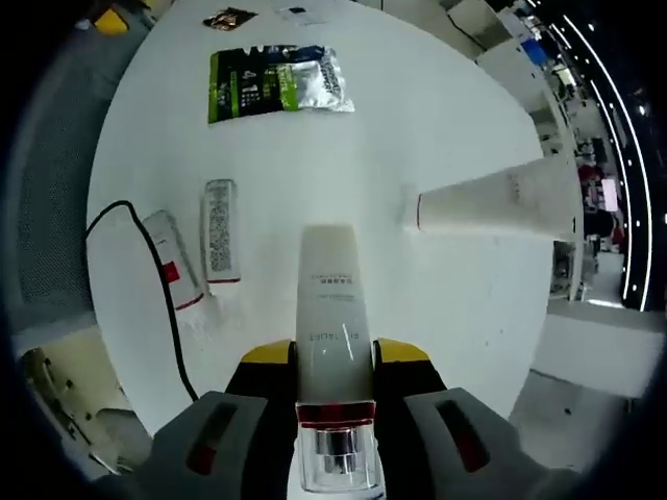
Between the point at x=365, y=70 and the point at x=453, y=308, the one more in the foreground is the point at x=365, y=70.
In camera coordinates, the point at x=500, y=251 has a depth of 33.7 centimeters.
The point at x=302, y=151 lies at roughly 20.4 centimeters from the camera.
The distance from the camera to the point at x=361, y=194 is 22.7 centimeters.
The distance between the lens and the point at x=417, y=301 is 26.0 centimeters.
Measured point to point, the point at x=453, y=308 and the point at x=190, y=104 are 43.1 centimeters apart.
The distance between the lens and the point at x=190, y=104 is 15.8 centimeters.
